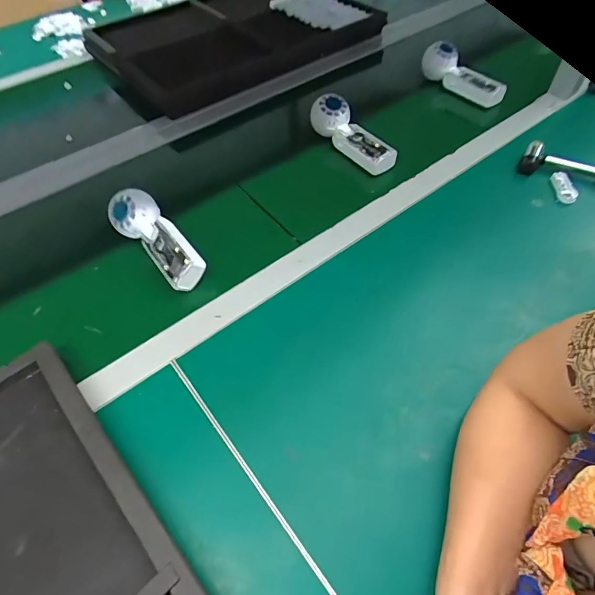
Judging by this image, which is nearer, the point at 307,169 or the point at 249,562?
the point at 249,562

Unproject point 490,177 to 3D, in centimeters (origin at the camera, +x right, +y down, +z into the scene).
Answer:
(29.6, -18.4, 61.4)

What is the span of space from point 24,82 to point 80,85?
0.112 metres

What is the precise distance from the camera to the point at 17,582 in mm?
311

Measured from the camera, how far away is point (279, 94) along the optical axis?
89.2cm

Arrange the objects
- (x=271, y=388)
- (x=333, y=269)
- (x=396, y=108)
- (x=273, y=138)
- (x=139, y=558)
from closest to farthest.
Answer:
(x=139, y=558)
(x=271, y=388)
(x=333, y=269)
(x=396, y=108)
(x=273, y=138)

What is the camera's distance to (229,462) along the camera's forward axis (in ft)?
1.229

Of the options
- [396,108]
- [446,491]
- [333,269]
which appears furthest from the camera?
[396,108]

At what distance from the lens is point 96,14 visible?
1.226 meters

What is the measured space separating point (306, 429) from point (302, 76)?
76.3cm

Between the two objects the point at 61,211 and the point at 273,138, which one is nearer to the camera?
the point at 61,211

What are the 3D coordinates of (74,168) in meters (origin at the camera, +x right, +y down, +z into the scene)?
(-0.432, -0.250, 0.776)

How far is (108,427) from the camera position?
398 millimetres

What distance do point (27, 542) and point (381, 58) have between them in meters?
1.098

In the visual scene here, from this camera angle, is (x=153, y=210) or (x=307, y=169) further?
(x=307, y=169)

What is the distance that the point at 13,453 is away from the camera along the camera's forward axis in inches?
14.66

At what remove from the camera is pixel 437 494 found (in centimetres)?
35.5

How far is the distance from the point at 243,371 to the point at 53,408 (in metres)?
0.188

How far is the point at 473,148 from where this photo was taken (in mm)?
681

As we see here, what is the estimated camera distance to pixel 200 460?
37.6 cm

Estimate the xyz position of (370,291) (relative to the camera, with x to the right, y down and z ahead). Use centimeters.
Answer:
(9.1, -0.8, 50.0)

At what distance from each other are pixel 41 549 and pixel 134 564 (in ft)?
0.268

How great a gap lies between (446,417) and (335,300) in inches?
7.19
